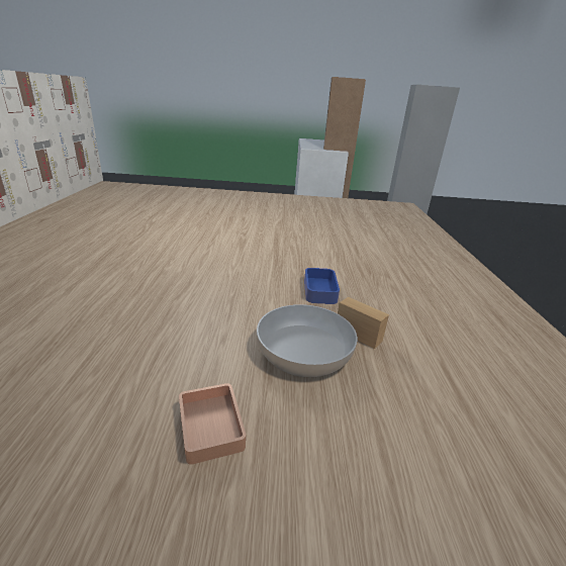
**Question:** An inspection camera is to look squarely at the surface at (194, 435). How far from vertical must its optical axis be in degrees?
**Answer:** 0

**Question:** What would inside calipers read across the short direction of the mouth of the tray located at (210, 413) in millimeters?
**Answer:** 54

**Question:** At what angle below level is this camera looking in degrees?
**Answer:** 28

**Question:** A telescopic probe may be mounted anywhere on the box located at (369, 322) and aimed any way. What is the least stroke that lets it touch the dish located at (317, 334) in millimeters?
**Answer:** 5

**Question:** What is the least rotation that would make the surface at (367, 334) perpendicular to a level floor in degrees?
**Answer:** 0

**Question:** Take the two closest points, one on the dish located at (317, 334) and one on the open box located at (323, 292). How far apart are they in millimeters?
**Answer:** 64

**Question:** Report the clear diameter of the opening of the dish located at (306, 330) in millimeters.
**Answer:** 136

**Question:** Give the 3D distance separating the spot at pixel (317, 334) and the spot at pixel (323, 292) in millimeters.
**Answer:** 99

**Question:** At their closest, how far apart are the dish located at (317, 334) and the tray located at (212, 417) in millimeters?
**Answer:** 65

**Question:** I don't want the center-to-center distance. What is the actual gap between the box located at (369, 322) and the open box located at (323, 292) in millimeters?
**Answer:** 59

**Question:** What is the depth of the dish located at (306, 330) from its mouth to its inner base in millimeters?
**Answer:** 31

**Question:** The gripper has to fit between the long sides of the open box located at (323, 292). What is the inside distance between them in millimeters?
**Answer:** 52

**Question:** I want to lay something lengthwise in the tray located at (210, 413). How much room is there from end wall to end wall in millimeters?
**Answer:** 74

